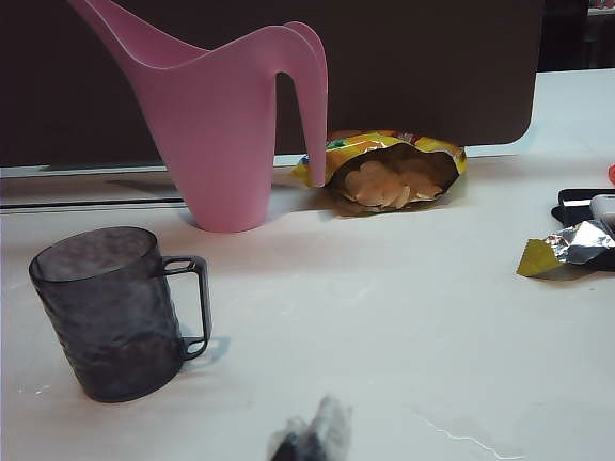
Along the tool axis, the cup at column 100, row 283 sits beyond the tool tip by 17 cm.
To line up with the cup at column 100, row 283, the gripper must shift left.
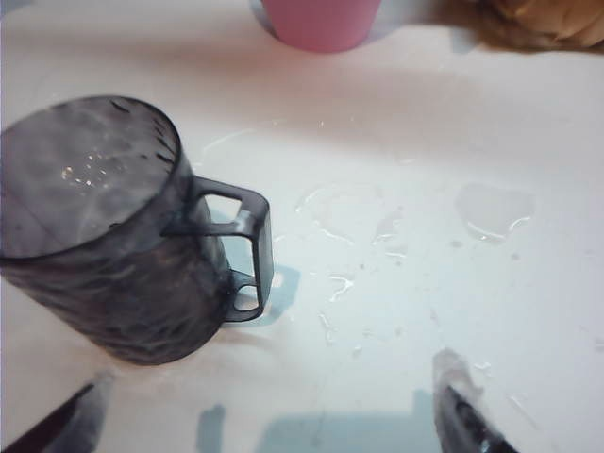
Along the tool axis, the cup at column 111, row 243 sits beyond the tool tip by 5 cm.
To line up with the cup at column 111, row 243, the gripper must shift left.
